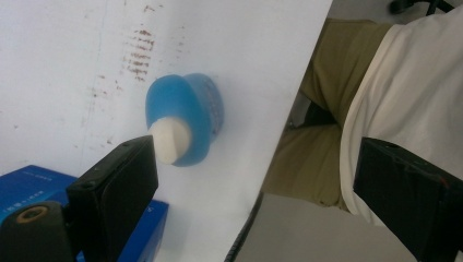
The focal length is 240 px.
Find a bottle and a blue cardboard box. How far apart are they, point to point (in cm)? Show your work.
Bottle: pixel (183, 99), depth ≈ 20.1 cm
Blue cardboard box: pixel (33, 185), depth ≈ 35.1 cm
Difference in the image plane ≈ 27.7 cm
Depth difference = 35.1 - 20.1 = 15.0 cm
Total distance = √(difference in the image plane² + depth difference²) = √(27.7² + 15.0²) = 31.5 cm
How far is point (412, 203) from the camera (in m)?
0.070
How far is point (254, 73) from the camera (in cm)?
35.1
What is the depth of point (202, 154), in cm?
20.9
